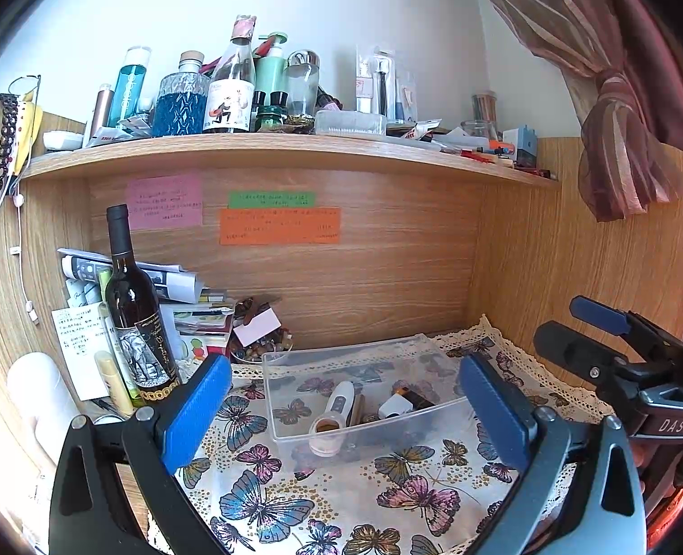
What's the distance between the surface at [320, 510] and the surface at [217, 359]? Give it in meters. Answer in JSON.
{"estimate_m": 0.230}

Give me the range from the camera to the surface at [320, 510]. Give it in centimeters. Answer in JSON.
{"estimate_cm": 20.6}

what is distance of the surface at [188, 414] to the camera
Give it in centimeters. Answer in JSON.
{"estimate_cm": 7.2}

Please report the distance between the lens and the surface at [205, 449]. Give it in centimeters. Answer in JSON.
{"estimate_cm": 26.2}

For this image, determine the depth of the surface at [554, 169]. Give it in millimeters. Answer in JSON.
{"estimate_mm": 338}

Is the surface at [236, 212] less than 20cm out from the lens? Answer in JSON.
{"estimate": false}

